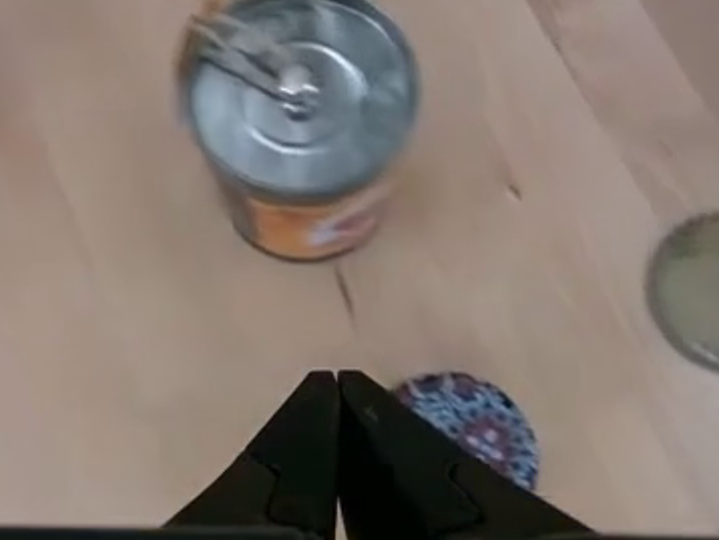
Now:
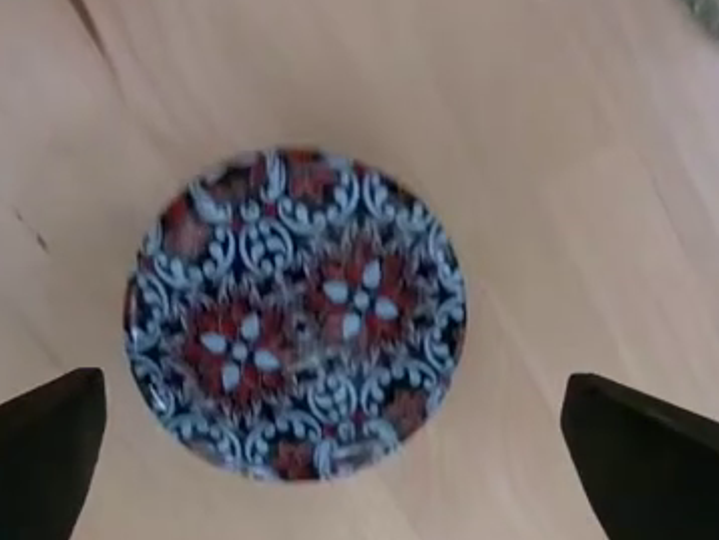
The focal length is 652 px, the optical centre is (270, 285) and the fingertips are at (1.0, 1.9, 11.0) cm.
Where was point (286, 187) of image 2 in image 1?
[453, 388]
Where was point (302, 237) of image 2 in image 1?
[458, 412]
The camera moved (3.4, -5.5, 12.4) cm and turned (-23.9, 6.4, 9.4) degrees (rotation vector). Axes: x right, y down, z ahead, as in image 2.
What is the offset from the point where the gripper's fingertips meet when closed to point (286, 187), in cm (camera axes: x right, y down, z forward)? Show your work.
Same point in image 1: (453, 388)
Lens distortion: small
Corrected for the turn = (453, 388) rotated by (23.9, -6.4, -9.4) degrees = (372, 87)
Shift in y = 87 - 187 = -100 px
Pixels from centre = 87 - 285 = -198 px
Depth = (focal length × move down - pixels from centre × move ahead) / shift = (652 × (-5.5) - (-198) × 12.4) / (-100) = (-3586 - (-2455.2)) / (-100) = -1130.8 / (-100) = 11.3 cm
Right of the camera = (x - centre x) × depth / focal length = (286 - 270) × 11.3 / 652 = 0.3 cm
Down from the camera = (y - centre y) × depth / focal length = (187 - 285) × 11.3 / 652 = -1.7 cm
Offset = (right, down, depth) - fingertips = (0.3, -1.7, 11.3) - (1.0, 1.9, 11.0) = (-0.7, -3.6, 0.3) cm
Is that point where the fingertips would close? no
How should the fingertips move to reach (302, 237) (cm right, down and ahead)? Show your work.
Same point in image 1: (458, 412)
Lens distortion: small
Corrected for the turn = (458, 412) rotated by (23.9, -6.4, -9.4) degrees = (378, 111)
Shift in y = 111 - 237 = -126 px
Pixels from centre = 111 - 285 = -174 px
Depth = (focal length × move down - pixels from centre × move ahead) / shift = (652 × (-5.5) - (-174) × 12.4) / (-126) = (-3586 - (-2157.6)) / (-126) = -1428.4 / (-126) = 11.3 cm
Right of the camera = (x - centre x) × depth / focal length = (302 - 270) × 11.3 / 652 = 0.6 cm
Down from the camera = (y - centre y) × depth / focal length = (237 - 285) × 11.3 / 652 = -0.8 cm
Offset = (right, down, depth) - fingertips = (0.6, -0.8, 11.3) - (1.0, 1.9, 11.0) = (-0.4, -2.7, 0.3) cm
Is that point where the fingertips would close? no
